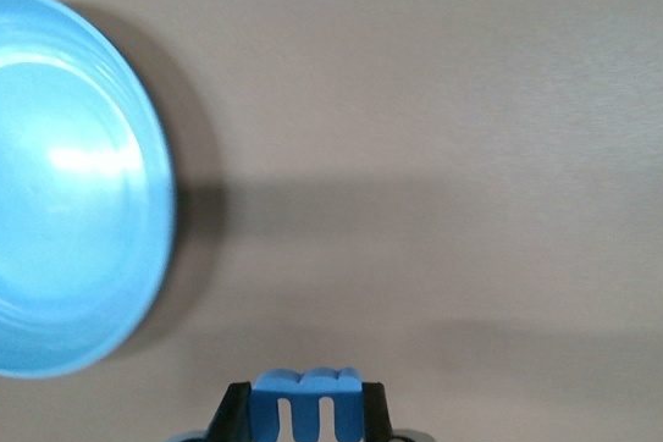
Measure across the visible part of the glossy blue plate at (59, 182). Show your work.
True size ~ 17.8 cm
Edge pixels: (59, 3), (59, 374)
Size in pixels = 374 - 3 = 371 px
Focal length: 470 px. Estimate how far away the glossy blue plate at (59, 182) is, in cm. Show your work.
Distance = focal length * true size / size in pixels = 470 * 17.8 / 371 = 22.5 cm
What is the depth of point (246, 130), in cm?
22.7
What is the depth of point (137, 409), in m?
0.264
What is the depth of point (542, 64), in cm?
19.9
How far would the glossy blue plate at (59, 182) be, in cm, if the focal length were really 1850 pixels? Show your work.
Distance = focal length * true size / size in pixels = 1850 * 17.8 / 371 = 88.8 cm
